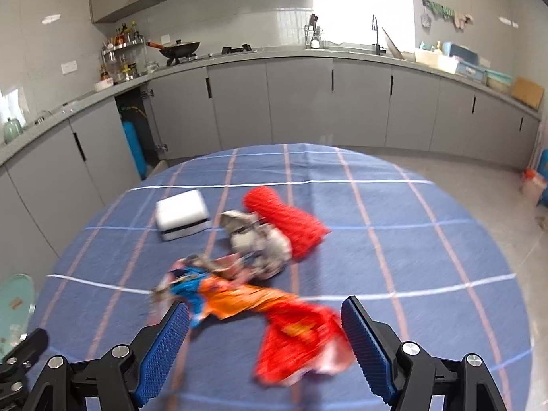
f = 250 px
How wide must the gripper open to fit around the white sponge block, in cm? No need to be exact. Leave out the unit. 6
what depth is the grey-pink crumpled wrapper at
In cm, please. No need to be exact. Leave out the unit. 21
What is the distance between the camera and the white sponge block, in cm? No need to be exact. Leave out the unit. 27
